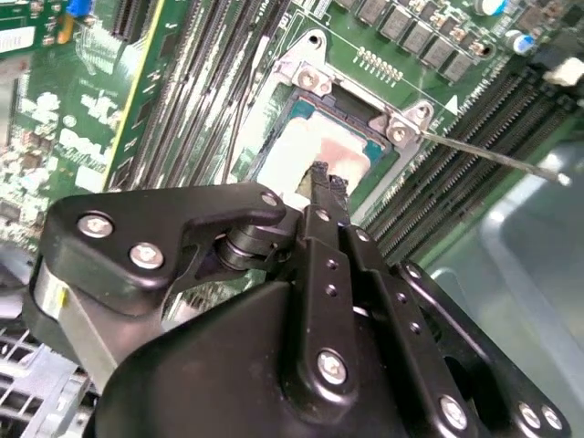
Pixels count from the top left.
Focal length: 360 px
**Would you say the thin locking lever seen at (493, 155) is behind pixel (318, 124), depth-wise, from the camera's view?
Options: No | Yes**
No

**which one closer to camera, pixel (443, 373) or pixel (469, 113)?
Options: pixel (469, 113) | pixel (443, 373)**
pixel (443, 373)

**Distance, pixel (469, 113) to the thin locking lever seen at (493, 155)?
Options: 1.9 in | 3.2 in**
1.9 in

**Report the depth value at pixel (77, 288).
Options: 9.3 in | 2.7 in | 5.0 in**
2.7 in

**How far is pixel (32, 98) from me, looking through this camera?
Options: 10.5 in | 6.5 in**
6.5 in

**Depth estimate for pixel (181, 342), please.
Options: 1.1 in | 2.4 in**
2.4 in

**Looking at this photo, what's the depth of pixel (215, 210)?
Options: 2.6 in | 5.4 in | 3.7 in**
3.7 in

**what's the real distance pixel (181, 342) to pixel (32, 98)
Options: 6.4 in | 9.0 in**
6.4 in

